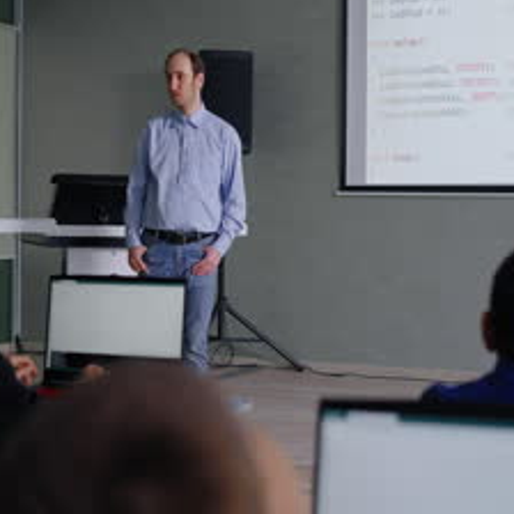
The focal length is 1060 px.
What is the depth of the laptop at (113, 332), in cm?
284.0
